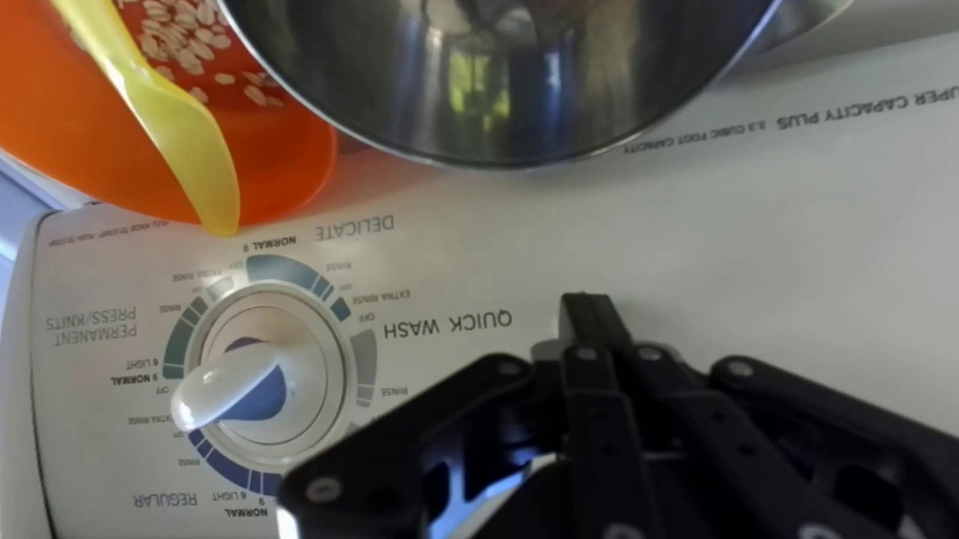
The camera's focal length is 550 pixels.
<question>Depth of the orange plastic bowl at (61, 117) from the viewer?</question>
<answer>7.7 inches</answer>
